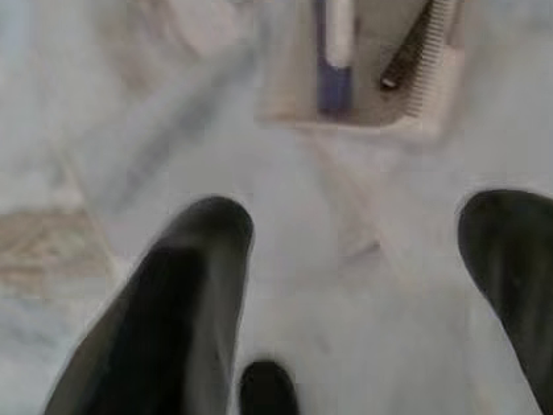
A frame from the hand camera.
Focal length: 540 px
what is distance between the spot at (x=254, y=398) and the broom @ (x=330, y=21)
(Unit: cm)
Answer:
Around 48.1 centimeters.
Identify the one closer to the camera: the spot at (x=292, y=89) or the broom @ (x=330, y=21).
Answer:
The broom @ (x=330, y=21) is in front.
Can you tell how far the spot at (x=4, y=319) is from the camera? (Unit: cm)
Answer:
Around 78.8 centimeters.
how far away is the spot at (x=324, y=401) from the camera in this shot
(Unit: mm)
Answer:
Approximately 694 millimeters.
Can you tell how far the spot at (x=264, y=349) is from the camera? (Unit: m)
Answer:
Roughly 0.716 meters.
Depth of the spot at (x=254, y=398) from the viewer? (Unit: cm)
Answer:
I'd say 70.1 centimeters.
